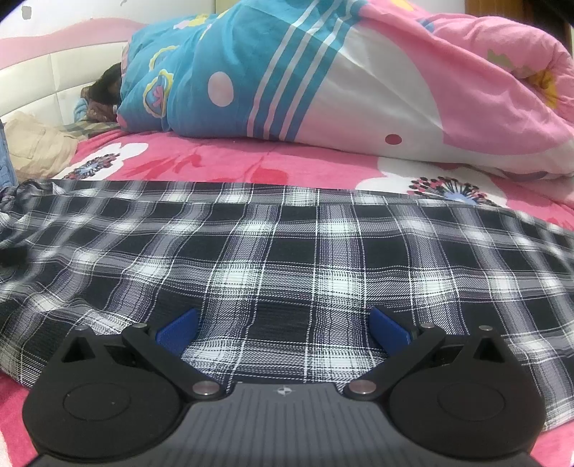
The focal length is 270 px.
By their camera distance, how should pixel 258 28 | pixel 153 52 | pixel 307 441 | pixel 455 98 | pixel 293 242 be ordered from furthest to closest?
pixel 153 52 > pixel 258 28 > pixel 455 98 > pixel 293 242 > pixel 307 441

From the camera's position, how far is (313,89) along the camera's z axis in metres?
0.294

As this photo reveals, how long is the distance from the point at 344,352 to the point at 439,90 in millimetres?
304

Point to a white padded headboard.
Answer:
(40, 82)

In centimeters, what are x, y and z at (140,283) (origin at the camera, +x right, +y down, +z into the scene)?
(-9.3, 2.3, 15.4)

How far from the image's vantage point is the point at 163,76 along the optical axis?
444 millimetres

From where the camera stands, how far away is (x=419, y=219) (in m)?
0.201

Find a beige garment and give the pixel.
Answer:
(40, 147)

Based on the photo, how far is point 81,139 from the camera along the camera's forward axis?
1.992ft

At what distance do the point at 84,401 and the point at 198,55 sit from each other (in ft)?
1.608

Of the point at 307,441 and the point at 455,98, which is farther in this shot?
the point at 455,98

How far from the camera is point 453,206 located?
220 mm

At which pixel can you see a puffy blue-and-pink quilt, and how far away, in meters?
[287, 72], 0.292 meters

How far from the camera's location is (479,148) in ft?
0.844

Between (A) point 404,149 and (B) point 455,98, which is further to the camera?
(A) point 404,149

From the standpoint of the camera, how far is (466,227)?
7.66 inches

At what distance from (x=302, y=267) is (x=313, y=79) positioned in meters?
0.254

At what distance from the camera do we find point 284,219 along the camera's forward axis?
0.218 meters

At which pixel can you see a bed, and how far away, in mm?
(222, 161), 349 mm

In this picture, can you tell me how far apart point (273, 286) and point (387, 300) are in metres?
0.067

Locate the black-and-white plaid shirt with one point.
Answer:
(287, 258)

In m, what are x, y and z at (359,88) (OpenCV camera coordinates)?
(0.090, -0.191, 0.273)
